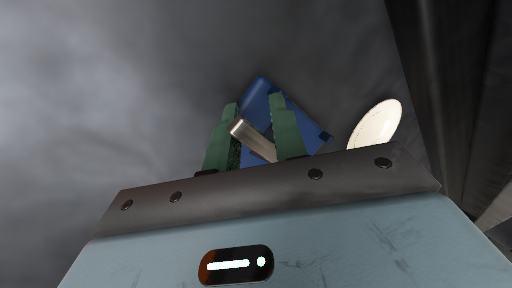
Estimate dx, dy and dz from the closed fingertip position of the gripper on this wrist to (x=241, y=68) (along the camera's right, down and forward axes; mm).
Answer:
(-11, -34, 1)

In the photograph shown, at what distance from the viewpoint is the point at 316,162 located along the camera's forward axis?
0.063 metres

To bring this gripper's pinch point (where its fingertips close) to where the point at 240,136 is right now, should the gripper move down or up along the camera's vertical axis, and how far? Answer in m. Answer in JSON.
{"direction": "down", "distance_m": 0.025}

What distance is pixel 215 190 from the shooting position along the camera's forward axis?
0.064 meters

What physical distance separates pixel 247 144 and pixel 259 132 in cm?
1.0

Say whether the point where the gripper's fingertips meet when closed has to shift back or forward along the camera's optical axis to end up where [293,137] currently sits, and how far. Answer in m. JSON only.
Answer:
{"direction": "back", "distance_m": 0.055}

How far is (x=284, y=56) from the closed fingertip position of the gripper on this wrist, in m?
0.057

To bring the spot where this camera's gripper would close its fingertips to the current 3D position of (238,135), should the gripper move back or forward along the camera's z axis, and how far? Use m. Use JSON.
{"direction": "back", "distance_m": 0.044}

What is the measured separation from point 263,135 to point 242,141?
1.4cm

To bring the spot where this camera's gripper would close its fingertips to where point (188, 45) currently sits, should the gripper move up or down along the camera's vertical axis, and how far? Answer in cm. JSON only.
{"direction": "up", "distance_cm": 4.0}

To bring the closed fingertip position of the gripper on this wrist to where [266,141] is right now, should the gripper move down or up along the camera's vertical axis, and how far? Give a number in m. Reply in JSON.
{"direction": "down", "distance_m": 0.027}

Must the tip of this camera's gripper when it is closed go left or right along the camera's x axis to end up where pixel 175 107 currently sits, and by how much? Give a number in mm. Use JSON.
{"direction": "left", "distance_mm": 63}

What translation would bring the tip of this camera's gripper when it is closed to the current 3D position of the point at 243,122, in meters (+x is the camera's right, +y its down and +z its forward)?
(-0.006, 0.017, -0.047)

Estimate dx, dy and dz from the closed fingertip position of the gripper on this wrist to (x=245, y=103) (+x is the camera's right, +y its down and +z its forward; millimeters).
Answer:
(-8, -6, 6)

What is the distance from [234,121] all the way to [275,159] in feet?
0.143

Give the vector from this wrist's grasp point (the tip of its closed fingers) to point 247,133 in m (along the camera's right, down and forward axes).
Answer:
(-0.004, 0.023, -0.042)

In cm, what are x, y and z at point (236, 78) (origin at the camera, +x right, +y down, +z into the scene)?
(-1.6, -5.5, 15.3)

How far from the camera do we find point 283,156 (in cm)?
8.7

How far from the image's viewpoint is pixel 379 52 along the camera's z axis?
212 millimetres

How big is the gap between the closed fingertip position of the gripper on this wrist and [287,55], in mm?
60
